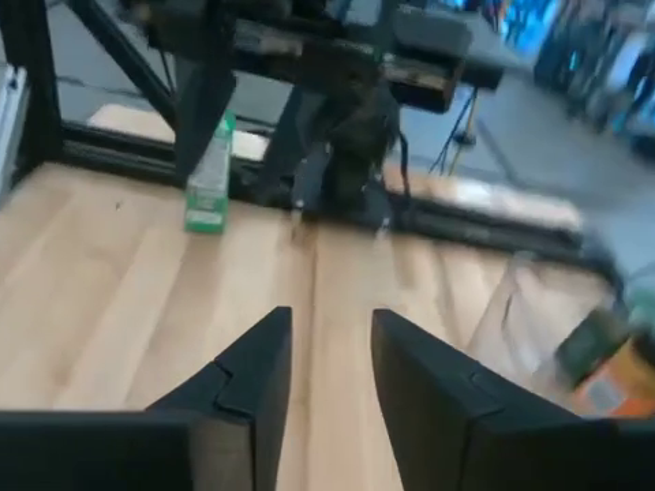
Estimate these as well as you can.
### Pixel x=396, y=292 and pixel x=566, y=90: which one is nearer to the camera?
Pixel x=396, y=292.

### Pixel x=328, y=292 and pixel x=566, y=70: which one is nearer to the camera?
Pixel x=328, y=292.

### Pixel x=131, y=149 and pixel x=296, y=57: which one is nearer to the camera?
Pixel x=296, y=57.

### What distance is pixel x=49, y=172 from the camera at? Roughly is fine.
49 centimeters.

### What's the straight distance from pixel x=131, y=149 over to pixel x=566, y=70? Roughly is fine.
501 centimeters.

